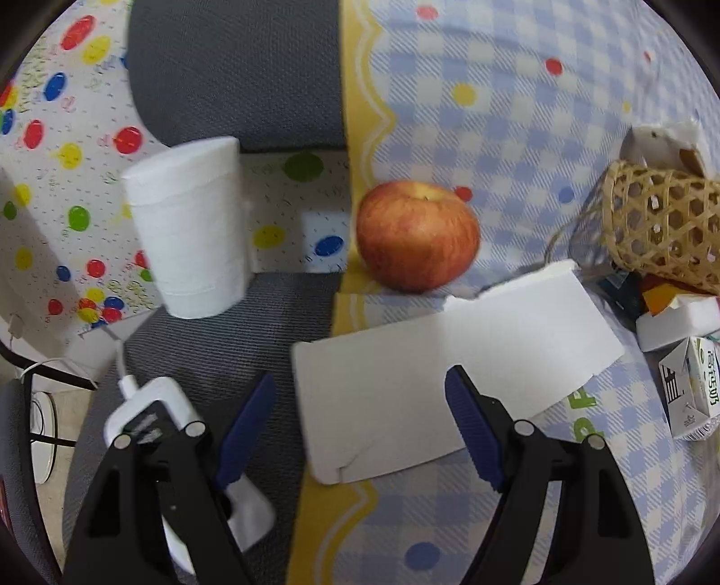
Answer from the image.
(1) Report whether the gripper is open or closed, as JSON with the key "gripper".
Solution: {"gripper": "open"}
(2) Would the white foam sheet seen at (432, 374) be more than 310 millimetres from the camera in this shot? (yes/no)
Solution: No
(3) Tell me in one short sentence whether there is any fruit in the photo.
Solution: Yes, there is a piece of fruit in the photo.
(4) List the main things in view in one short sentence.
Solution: There is an apple, a white roll, a flat white sheet, a woven basket, a small carton, a white device with a cable, and a checked cloth.
